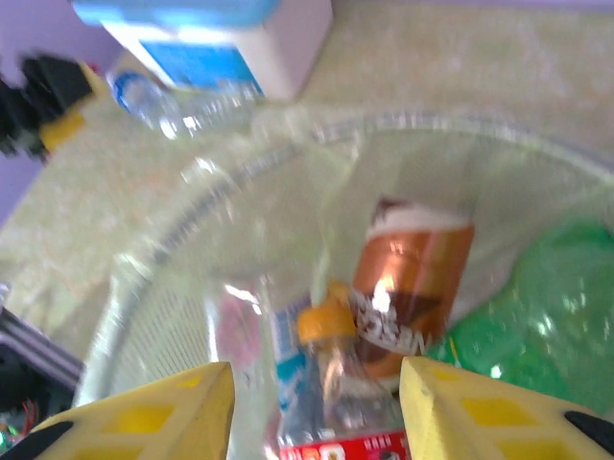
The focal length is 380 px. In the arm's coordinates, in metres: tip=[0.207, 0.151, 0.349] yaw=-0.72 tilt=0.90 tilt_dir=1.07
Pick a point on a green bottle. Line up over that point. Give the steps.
Green bottle: at (542, 335)
Spot straight below the gripper: (376, 390)
Gap right in the picture ~ 0.068 m
Gap up in the picture ~ 0.015 m
Picture right, in the arm's axes = (cos(yaw), sin(yaw)) = (cos(-0.72), sin(-0.72)) = (0.752, -0.659)
Picture up, in the arm's axes = (-sin(yaw), cos(yaw)) = (0.659, 0.752)
Move = gap right * picture right + gap up * picture up = 0.068 * (0.752, -0.659) + 0.015 * (0.659, 0.752) = (0.061, -0.034) m
Target = tip + move = (0.207, 0.151) + (0.061, -0.034) = (0.268, 0.117) m
Distance to move = sqrt(0.061**2 + (-0.034)**2) = 0.070 m
Lined up already (within 0.02 m)? 0.070 >= 0.02, so no
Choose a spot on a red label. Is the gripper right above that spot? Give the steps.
Red label: at (385, 446)
Spot straight below the gripper: (376, 390)
Gap right in the picture ~ 0.006 m
Gap up in the picture ~ -0.023 m
Picture right, in the arm's axes = (cos(yaw), sin(yaw)) = (cos(-0.72), sin(-0.72)) = (0.752, -0.659)
Picture up, in the arm's axes = (-sin(yaw), cos(yaw)) = (0.659, 0.752)
Move = gap right * picture right + gap up * picture up = 0.006 * (0.752, -0.659) + (-0.023) * (0.659, 0.752) = (-0.011, -0.021) m
Target = tip + move = (0.207, 0.151) + (-0.011, -0.021) = (0.196, 0.130) m
Distance to move = sqrt((-0.011)**2 + (-0.021)**2) = 0.024 m
Lined up (within 0.02 m)? 0.024 >= 0.02, so no
